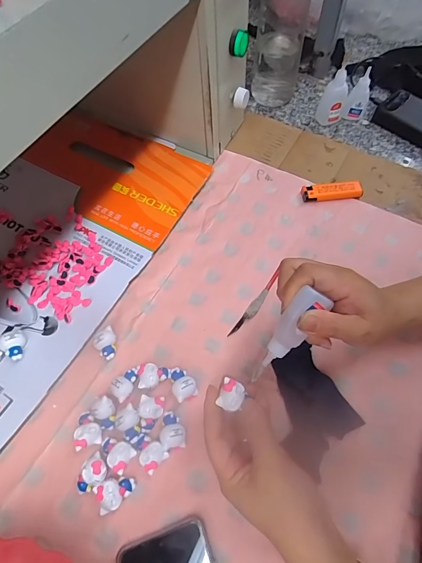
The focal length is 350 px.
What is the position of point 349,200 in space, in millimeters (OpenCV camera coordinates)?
(190, -112, 481)

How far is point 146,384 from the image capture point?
36.2 centimetres

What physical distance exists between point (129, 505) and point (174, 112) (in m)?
0.476

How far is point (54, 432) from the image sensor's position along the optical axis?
35.7 cm

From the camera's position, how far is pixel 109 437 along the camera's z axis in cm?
35.0

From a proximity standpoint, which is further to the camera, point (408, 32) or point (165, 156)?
point (408, 32)

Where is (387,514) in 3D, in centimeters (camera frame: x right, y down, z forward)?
(15.8, 20.9, 31.4)

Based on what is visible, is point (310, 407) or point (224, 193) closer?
point (310, 407)

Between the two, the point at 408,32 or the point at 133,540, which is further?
the point at 408,32

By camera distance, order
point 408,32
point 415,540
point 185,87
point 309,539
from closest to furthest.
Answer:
point 309,539, point 415,540, point 185,87, point 408,32

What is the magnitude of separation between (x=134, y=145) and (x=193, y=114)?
101 mm

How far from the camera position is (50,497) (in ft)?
1.061

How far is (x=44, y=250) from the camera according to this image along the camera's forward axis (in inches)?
17.55

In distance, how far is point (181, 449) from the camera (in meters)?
0.347

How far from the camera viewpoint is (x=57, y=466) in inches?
13.26

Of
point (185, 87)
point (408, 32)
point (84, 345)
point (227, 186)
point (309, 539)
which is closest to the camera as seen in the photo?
point (309, 539)

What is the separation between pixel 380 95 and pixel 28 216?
1.982ft

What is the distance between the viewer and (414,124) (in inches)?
20.96

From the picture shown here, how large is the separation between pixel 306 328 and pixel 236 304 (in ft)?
0.511

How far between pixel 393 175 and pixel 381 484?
39.5 centimetres

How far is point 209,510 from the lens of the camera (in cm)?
32.4

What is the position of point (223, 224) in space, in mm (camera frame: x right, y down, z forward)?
(17, -77, 472)

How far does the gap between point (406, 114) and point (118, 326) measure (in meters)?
0.528
